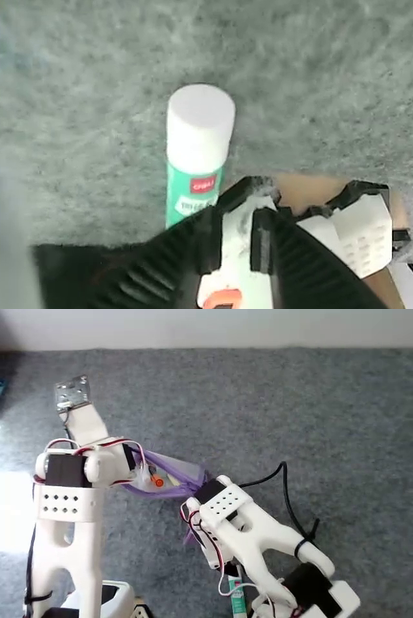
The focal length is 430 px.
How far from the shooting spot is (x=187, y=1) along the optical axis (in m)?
0.110

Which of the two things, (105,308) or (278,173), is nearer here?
(105,308)

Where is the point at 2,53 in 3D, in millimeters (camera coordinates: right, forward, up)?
(-53, 118, 26)

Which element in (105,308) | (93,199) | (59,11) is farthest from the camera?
(93,199)

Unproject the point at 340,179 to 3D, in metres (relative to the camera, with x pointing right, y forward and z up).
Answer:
(0.059, 0.186, -0.011)

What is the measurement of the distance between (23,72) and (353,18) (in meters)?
0.093

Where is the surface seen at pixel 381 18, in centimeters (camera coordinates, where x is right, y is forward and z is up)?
(5.1, 12.1, 4.0)

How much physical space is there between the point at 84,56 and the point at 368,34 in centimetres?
8.2

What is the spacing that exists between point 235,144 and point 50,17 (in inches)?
2.99

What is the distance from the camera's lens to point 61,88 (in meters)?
0.129

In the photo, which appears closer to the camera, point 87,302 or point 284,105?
point 87,302

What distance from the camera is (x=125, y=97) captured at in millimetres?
134

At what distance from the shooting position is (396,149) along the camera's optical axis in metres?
0.172

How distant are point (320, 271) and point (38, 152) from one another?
9.9cm

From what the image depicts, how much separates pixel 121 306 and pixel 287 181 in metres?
0.109

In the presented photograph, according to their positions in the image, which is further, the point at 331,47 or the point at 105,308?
the point at 331,47

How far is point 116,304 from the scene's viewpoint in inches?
3.53

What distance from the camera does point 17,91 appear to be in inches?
5.04

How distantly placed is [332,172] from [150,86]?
0.299ft

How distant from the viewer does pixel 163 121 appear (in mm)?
145

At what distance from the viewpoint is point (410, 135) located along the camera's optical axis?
166 mm

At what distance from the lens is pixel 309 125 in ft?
0.505

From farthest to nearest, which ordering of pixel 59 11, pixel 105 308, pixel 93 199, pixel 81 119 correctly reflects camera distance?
pixel 93 199
pixel 81 119
pixel 59 11
pixel 105 308
